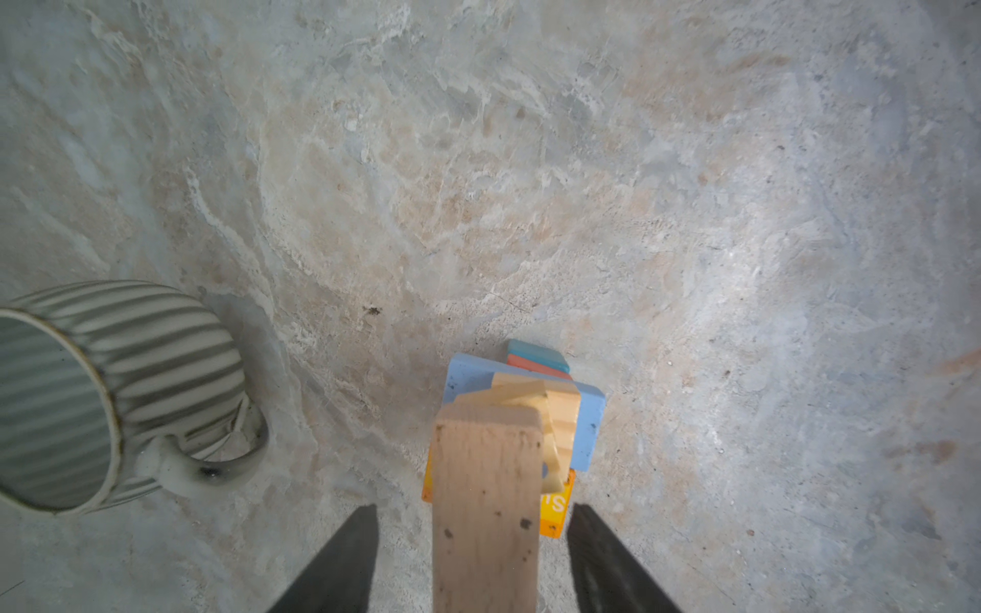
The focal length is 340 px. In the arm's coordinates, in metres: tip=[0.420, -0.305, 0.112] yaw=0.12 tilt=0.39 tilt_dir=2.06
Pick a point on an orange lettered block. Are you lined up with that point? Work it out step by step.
Orange lettered block: at (555, 511)
Spot straight below the gripper: (470, 526)
Error right in the picture ≈ 0.027 m
Error up in the picture ≈ -0.019 m, after correcting for the viewing angle (in raw pixels, the point is above the landing spot)
Picture right, in the arm's axes = (cos(yaw), sin(yaw)) = (cos(0.12), sin(0.12)) = (0.993, 0.120)
Picture up, in the arm's axes = (-sin(yaw), cos(yaw)) = (-0.120, 0.993)
Move = error right · picture right + error up · picture up = 0.027 · (0.993, 0.120) + (-0.019) · (-0.120, 0.993) = (0.029, -0.016) m
New position = tip + move = (0.420, -0.305) + (0.029, -0.016) = (0.449, -0.321) m
Distance to move = √(0.029² + (-0.016)²) = 0.033 m
Lined up (within 0.02 m)? 0.033 ≥ 0.02, so no
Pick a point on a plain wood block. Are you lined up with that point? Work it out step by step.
Plain wood block: at (486, 510)
Spot straight below the gripper: (470, 526)
Error right in the picture ≈ 0.004 m
Error up in the picture ≈ 0.007 m
Picture right, in the arm's axes = (cos(yaw), sin(yaw)) = (cos(0.12), sin(0.12)) = (0.993, 0.120)
Picture up, in the arm's axes = (-sin(yaw), cos(yaw)) = (-0.120, 0.993)
Move = error right · picture right + error up · picture up = 0.004 · (0.993, 0.120) + 0.007 · (-0.120, 0.993) = (0.003, 0.007) m
New position = tip + move = (0.420, -0.305) + (0.003, 0.007) = (0.423, -0.298) m
Distance to move = √(0.003² + 0.007²) = 0.008 m
Lined up (within 0.02 m)? 0.008 < 0.02, so yes
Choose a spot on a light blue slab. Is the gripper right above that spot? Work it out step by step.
Light blue slab: at (590, 424)
Spot straight below the gripper: (470, 526)
Error right in the picture ≈ 0.039 m
Error up in the picture ≈ 0.013 m
Picture right, in the arm's axes = (cos(yaw), sin(yaw)) = (cos(0.12), sin(0.12)) = (0.993, 0.120)
Picture up, in the arm's axes = (-sin(yaw), cos(yaw)) = (-0.120, 0.993)
Move = error right · picture right + error up · picture up = 0.039 · (0.993, 0.120) + 0.013 · (-0.120, 0.993) = (0.037, 0.018) m
New position = tip + move = (0.420, -0.305) + (0.037, 0.018) = (0.457, -0.287) m
Distance to move = √(0.037² + 0.018²) = 0.041 m
Lined up (within 0.02 m)? 0.041 ≥ 0.02, so no
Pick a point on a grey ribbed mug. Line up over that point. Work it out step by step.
Grey ribbed mug: at (106, 372)
Spot straight below the gripper: (470, 526)
Error right in the picture ≈ -0.149 m
Error up in the picture ≈ 0.031 m
Picture right, in the arm's axes = (cos(yaw), sin(yaw)) = (cos(0.12), sin(0.12)) = (0.993, 0.120)
Picture up, in the arm's axes = (-sin(yaw), cos(yaw)) = (-0.120, 0.993)
Move = error right · picture right + error up · picture up = -0.149 · (0.993, 0.120) + 0.031 · (-0.120, 0.993) = (-0.152, 0.013) m
New position = tip + move = (0.420, -0.305) + (-0.152, 0.013) = (0.268, -0.292) m
Distance to move = √((-0.152)² + 0.013²) = 0.153 m
Lined up to begin with (within 0.02 m)? 0.153 ≥ 0.02, so no
